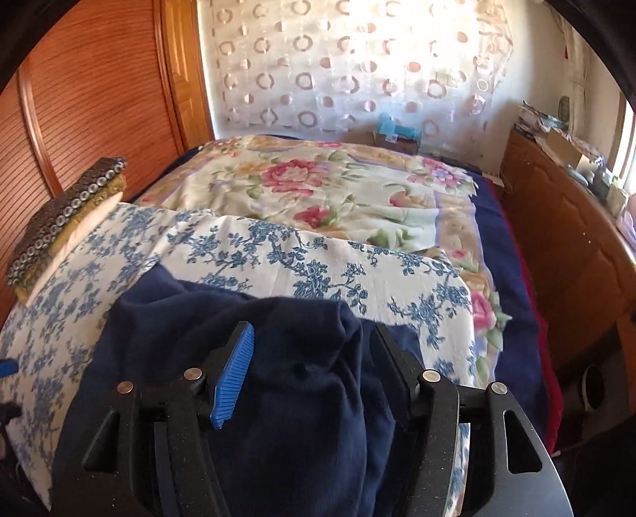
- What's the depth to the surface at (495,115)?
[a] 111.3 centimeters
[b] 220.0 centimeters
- [a]
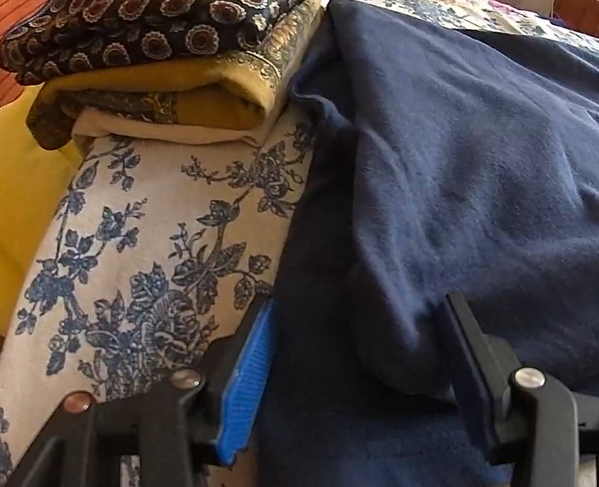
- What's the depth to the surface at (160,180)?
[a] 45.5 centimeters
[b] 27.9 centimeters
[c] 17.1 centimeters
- [c]
